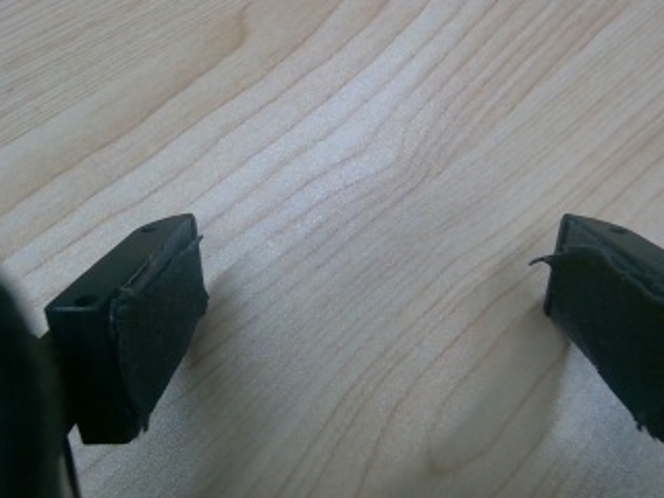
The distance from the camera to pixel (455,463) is 8.9cm.
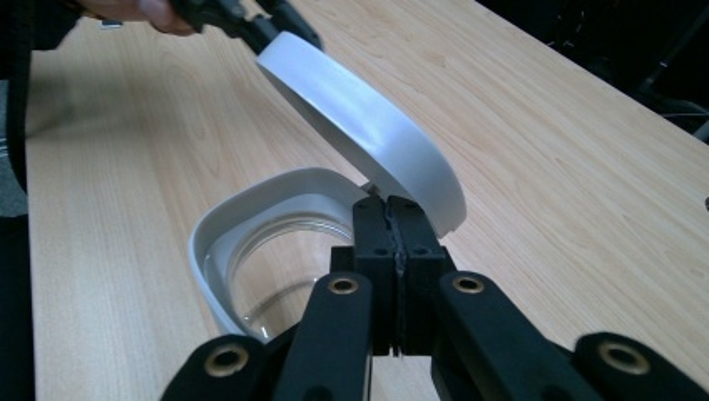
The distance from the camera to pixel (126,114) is 32.7cm.
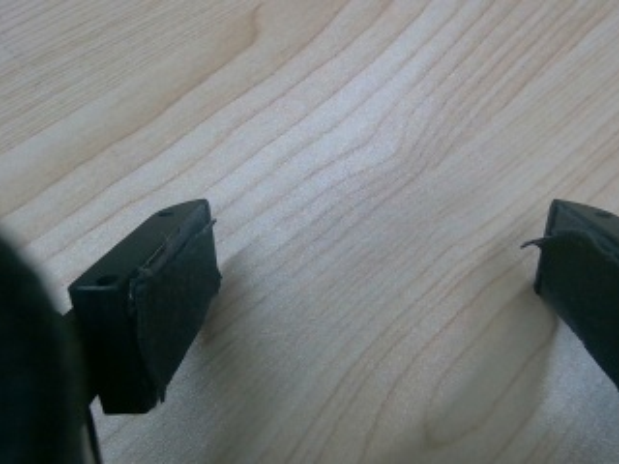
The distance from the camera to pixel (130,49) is 14.5cm.
